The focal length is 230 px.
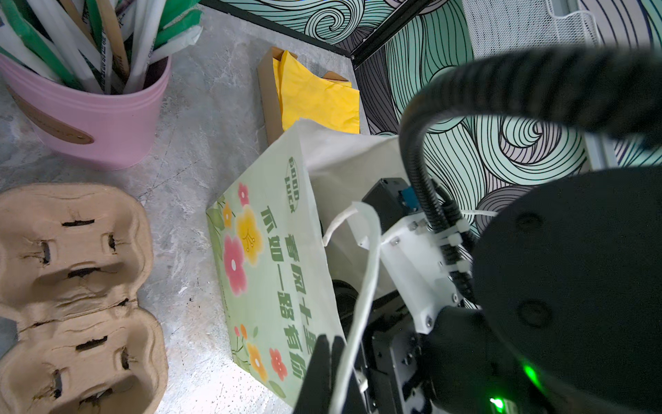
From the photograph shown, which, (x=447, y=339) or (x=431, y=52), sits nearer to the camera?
(x=447, y=339)

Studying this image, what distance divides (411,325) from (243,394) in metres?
0.313

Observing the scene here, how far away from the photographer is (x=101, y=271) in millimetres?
239

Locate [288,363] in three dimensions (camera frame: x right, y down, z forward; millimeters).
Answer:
(-32, 119, 195)

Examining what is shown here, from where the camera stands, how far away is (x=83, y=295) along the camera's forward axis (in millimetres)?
206

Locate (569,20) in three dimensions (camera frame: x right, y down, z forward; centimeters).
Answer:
(39.2, -29.1, 37.5)

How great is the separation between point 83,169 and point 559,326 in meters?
0.399

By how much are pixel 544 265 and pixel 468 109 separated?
0.147ft

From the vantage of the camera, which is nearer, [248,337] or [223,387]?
[248,337]

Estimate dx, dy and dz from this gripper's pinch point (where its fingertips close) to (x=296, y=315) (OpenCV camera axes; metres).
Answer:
(-0.021, 0.020, 0.078)

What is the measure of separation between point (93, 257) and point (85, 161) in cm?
9.8

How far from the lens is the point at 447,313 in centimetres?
14.4

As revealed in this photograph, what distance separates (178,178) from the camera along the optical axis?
32.6cm

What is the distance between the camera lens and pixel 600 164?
407 mm

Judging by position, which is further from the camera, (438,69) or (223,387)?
(438,69)

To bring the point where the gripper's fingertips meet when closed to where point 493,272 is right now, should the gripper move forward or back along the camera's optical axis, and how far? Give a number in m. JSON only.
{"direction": "back", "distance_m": 0.025}

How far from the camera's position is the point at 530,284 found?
6.1 centimetres

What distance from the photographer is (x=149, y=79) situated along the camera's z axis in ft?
0.712

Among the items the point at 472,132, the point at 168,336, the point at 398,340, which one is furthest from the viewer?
the point at 472,132

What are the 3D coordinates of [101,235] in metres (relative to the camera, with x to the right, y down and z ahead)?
(-0.234, 0.021, 0.241)

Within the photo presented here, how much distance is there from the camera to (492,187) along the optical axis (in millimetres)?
556

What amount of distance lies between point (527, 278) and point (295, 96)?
454mm

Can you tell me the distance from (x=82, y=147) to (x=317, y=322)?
0.270m

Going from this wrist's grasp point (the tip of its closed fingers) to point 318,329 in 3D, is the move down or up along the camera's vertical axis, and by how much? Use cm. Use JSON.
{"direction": "down", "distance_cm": 1.9}

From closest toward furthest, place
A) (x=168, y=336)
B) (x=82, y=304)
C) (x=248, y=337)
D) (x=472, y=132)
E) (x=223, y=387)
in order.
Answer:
(x=82, y=304) < (x=248, y=337) < (x=168, y=336) < (x=223, y=387) < (x=472, y=132)

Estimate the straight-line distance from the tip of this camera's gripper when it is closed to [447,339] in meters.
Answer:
0.083

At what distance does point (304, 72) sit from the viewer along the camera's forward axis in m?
0.466
